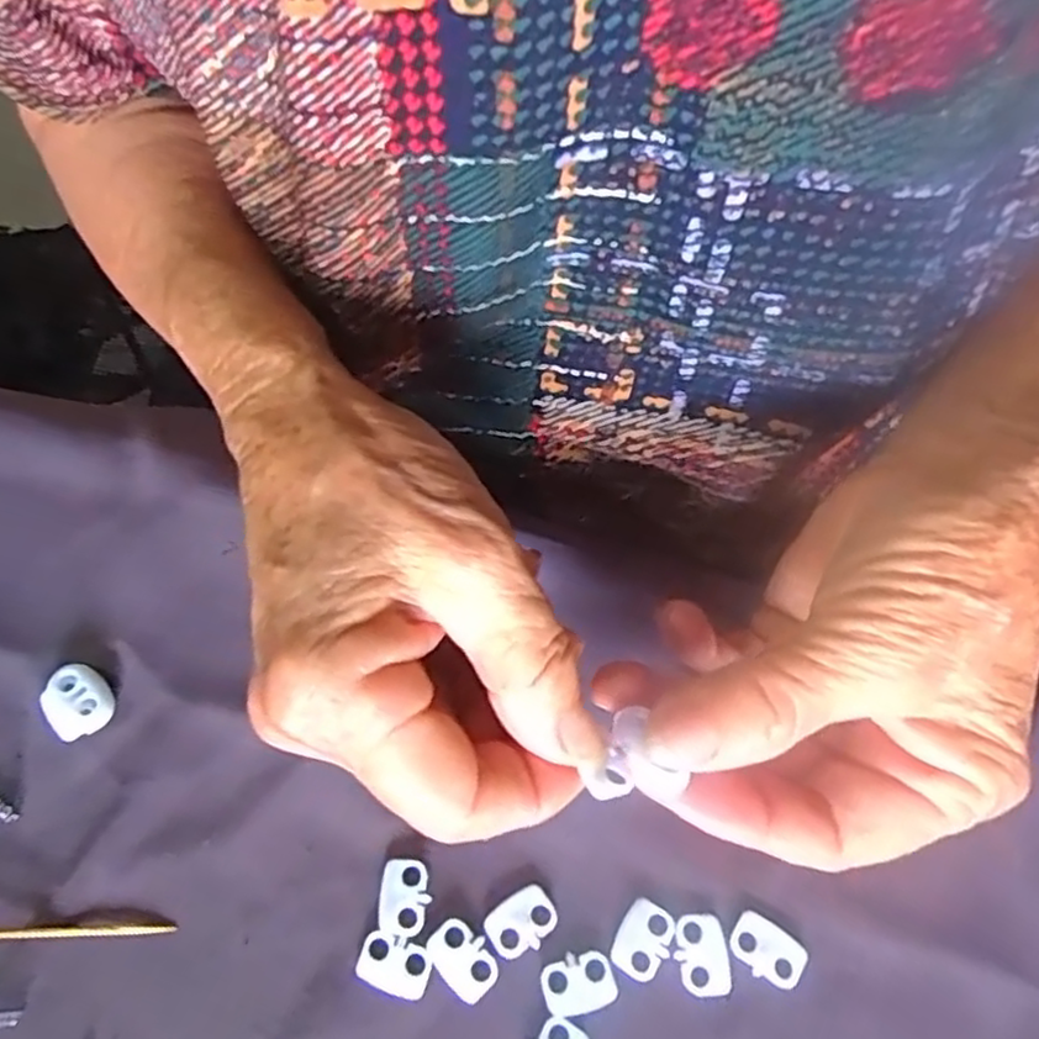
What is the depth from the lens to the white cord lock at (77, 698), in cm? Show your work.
Edge pixels: (58, 668), (95, 732)
True size across the view ≈ 2.2 cm
Apparent size = √((95 - 58)² + (732 - 668)²) = 74 px
Focal length ≈ 800 px
Distance = focal length × true size / apparent size = 800 × 2.2 / 74 = 23.8 cm
